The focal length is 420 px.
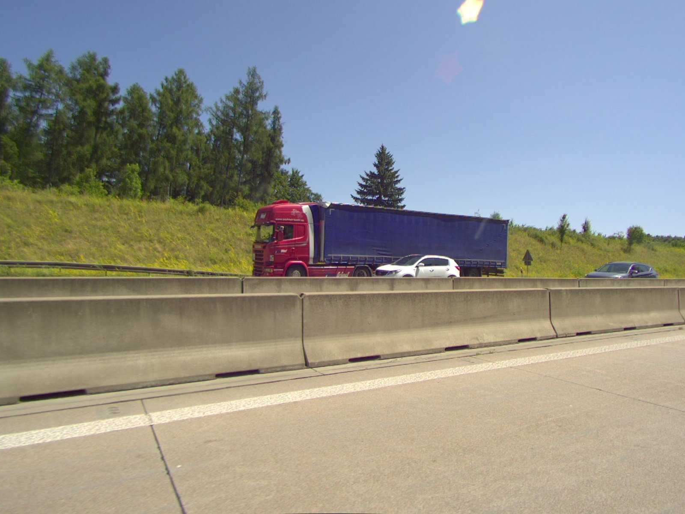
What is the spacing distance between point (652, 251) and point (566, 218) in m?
26.0

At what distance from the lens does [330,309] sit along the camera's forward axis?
6397 mm

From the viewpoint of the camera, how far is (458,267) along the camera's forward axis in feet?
65.5

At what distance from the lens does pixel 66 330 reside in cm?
462

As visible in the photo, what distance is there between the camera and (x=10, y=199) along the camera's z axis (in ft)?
88.8

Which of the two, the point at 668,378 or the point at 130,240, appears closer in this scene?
the point at 668,378

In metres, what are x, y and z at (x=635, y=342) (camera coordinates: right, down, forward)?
(5.85, 1.64, 8.50)

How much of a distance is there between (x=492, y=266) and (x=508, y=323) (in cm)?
1968

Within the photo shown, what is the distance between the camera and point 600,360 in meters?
6.80

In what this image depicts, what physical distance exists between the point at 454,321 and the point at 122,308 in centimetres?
550

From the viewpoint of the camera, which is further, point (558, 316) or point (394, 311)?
point (558, 316)

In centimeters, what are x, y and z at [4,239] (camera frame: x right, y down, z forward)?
(-1946, -98, 2391)

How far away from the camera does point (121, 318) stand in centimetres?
489

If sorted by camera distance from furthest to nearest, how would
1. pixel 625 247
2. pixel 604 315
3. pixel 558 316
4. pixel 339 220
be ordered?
pixel 625 247 > pixel 339 220 > pixel 604 315 > pixel 558 316

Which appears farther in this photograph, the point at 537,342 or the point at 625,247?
the point at 625,247

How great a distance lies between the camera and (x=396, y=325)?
7.08 meters

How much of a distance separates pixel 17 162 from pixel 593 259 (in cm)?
7127

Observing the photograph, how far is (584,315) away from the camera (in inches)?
397

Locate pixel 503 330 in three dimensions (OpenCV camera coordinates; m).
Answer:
(3.19, 1.39, 8.40)

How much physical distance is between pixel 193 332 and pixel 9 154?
55782mm

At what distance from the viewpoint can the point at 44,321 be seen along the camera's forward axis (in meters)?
4.55

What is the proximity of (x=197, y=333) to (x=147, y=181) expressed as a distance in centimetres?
5124

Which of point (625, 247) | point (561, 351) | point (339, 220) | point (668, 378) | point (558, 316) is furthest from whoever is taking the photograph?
point (625, 247)
